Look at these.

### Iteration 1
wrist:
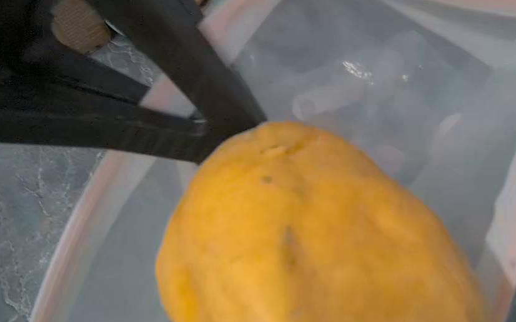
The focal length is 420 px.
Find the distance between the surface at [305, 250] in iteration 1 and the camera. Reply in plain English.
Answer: About 6.6 centimeters.
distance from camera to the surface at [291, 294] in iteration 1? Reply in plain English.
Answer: I'd estimate 6.1 centimeters.

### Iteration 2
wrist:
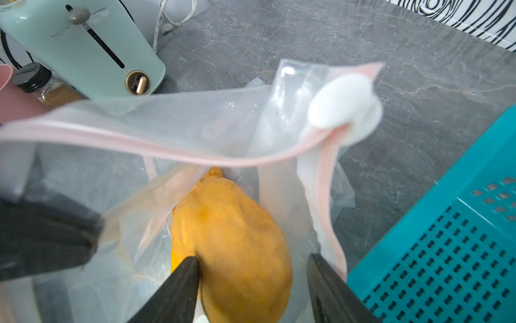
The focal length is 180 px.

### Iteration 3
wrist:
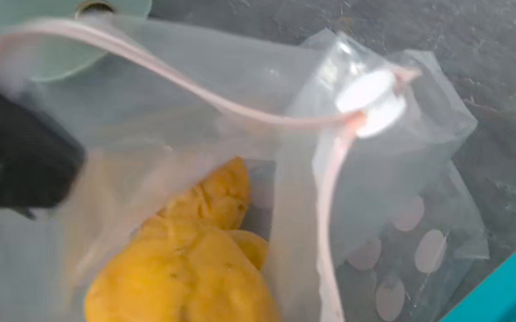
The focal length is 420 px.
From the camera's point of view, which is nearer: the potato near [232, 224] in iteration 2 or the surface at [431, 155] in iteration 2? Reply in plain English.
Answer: It's the potato near [232, 224] in iteration 2.
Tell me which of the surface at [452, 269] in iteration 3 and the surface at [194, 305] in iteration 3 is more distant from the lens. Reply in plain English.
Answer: The surface at [452, 269] in iteration 3, by depth.
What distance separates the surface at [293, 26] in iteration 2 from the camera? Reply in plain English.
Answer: About 37.2 centimeters from the camera.
